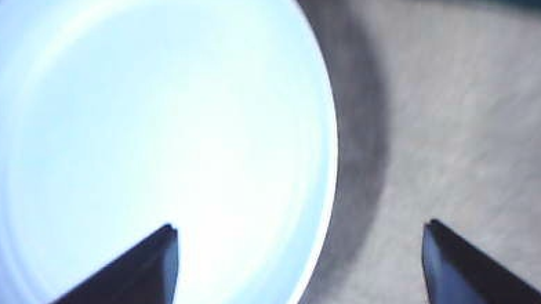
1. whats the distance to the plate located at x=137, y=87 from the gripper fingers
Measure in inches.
7.2 in.
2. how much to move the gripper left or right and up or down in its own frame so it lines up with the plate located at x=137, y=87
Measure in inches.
Left 3.0 in, down 1.2 in.
